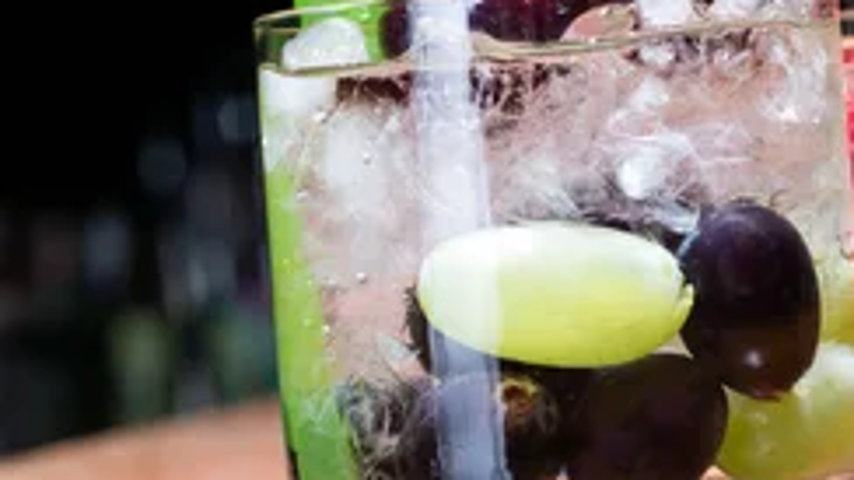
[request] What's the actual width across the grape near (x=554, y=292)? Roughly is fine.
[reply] ~2 centimeters.
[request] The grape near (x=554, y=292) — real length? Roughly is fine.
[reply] ~3 centimeters.
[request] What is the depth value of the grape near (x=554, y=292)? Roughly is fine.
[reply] ~62 centimeters.
